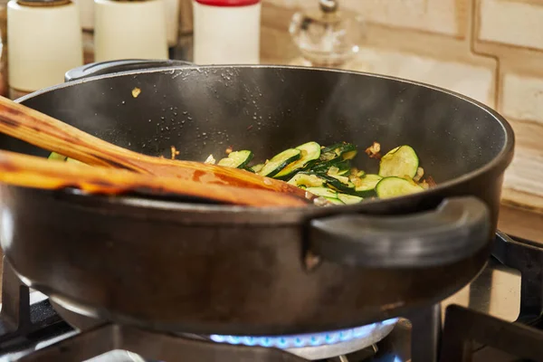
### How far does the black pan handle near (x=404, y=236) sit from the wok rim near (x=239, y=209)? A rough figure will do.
78 millimetres.

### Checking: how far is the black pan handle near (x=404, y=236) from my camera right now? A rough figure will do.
541 millimetres.

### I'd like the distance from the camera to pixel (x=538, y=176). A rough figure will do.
976 millimetres.

